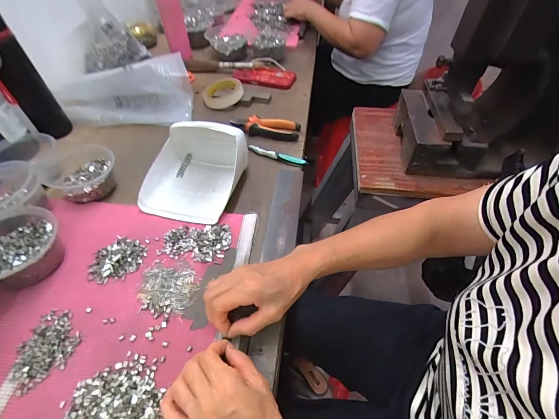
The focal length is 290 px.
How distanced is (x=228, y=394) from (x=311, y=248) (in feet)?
0.612

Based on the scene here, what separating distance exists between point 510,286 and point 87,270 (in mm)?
501

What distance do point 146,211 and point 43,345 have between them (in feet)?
0.717

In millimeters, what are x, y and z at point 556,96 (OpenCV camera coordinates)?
(465, -190, 489)

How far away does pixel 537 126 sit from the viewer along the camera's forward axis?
0.527m

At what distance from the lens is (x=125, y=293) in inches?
15.52

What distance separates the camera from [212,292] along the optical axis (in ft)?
1.109

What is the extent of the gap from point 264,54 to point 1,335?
86.8 centimetres

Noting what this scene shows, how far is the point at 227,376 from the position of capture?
271 millimetres

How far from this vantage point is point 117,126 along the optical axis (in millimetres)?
667

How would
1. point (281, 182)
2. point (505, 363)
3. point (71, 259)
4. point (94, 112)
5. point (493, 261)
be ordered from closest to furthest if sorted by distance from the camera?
point (505, 363) → point (493, 261) → point (71, 259) → point (281, 182) → point (94, 112)

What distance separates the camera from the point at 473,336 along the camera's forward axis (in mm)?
268

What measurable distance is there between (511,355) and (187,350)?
31.9 centimetres

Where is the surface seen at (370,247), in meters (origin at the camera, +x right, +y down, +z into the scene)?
(0.118, 0.050, 0.376)

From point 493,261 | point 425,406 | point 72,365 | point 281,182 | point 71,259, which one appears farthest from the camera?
point 281,182

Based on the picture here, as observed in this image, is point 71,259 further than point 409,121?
No

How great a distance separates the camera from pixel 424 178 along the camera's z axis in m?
0.591

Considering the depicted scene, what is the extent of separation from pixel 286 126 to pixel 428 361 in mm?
496

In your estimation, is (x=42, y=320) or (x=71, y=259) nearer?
(x=42, y=320)

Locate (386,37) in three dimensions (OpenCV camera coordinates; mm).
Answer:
(350, -562, 952)

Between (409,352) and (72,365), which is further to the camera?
(409,352)

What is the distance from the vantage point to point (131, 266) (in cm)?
41.9

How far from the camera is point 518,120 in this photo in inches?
20.53
